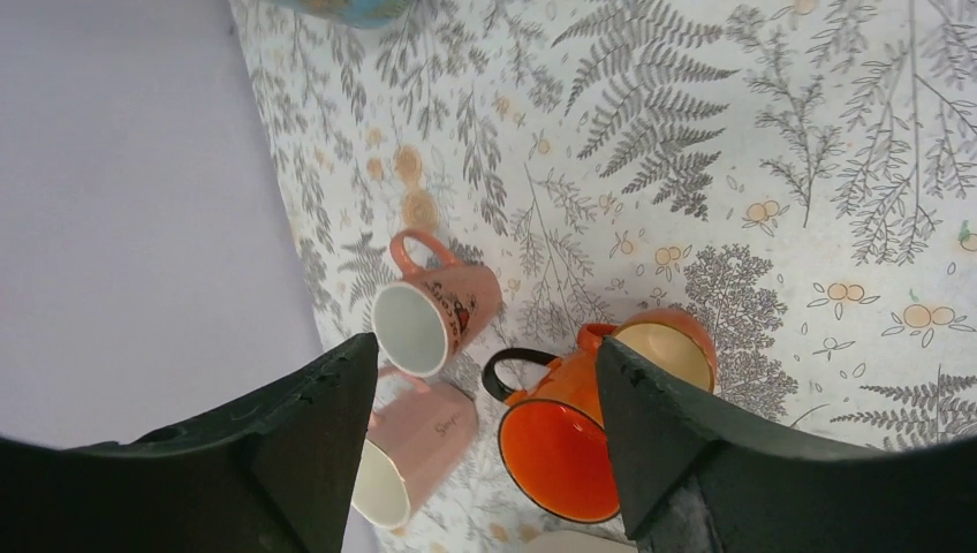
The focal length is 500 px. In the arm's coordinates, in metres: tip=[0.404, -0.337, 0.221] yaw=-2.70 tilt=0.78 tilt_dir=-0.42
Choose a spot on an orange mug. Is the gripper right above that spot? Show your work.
Orange mug: pixel (551, 426)
Where the gripper would land: (661, 227)
Offset right in the picture: about -0.054 m
Offset up in the picture: about -0.146 m
Picture right, in the arm's axes = (cos(yaw), sin(yaw)) = (cos(-2.70), sin(-2.70)) = (-0.904, -0.427)
Picture up, in the arm's axes = (-sin(yaw), cos(yaw)) = (0.427, -0.904)
Move = offset right * picture right + offset up * picture up = -0.054 * (-0.904, -0.427) + (-0.146) * (0.427, -0.904) = (-0.014, 0.155) m
Target = tip + move = (0.404, -0.337) + (-0.014, 0.155) = (0.390, -0.182) m
Length of the move = sqrt((-0.014)^2 + 0.155^2) = 0.156 m
Lined up (within 0.02 m)? 0.156 >= 0.02, so no
